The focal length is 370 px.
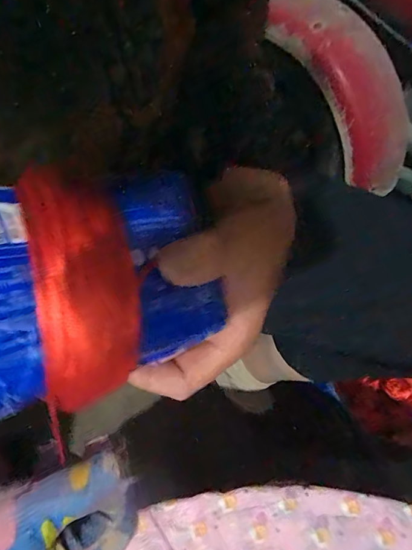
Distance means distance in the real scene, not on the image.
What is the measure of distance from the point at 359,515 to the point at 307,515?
0.041 metres

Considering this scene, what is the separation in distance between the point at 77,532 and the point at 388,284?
730 mm

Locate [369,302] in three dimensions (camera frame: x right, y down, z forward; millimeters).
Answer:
(321, 56, 797)

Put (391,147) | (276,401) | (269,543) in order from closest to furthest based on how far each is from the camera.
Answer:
(269,543) → (391,147) → (276,401)

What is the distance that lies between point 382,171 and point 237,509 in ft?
1.687

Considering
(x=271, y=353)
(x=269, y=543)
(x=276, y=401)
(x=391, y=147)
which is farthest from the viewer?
(x=276, y=401)

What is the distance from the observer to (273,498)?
31.8cm

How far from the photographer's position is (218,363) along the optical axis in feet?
0.637

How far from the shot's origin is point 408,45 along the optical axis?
0.595m

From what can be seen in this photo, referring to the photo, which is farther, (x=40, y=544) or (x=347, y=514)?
(x=347, y=514)

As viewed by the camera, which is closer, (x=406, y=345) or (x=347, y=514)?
(x=347, y=514)

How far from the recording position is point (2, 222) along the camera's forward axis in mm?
125

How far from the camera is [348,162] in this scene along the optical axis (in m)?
0.602

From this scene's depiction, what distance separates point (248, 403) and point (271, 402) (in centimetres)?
4.1

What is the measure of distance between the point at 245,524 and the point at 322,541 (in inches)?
2.42

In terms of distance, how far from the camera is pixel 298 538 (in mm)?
312

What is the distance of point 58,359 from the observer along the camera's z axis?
0.124 metres

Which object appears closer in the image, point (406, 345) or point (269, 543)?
point (269, 543)

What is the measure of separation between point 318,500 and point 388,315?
0.531 meters

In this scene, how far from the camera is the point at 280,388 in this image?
69.3 centimetres

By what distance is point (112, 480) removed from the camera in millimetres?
174

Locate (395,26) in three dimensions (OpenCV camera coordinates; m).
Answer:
(0.277, -0.370, 0.598)

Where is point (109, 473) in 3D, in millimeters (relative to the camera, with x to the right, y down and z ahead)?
(-47, 95, 174)
